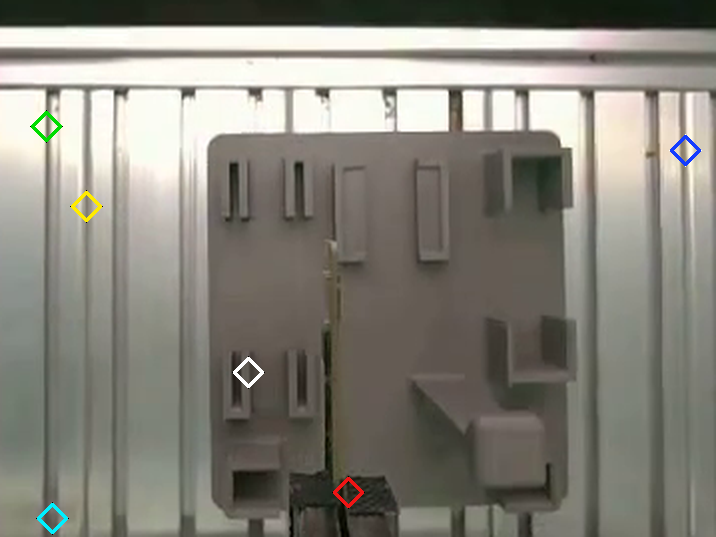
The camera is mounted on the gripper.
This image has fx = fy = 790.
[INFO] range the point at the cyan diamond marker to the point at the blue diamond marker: 44 centimeters
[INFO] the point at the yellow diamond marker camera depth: 45 centimeters
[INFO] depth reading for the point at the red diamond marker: 16 centimeters
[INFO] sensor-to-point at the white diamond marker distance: 44 centimeters
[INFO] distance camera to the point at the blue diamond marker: 49 centimeters
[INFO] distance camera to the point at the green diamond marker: 45 centimeters
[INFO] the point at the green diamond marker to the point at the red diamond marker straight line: 36 centimeters
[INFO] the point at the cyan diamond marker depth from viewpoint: 46 centimeters
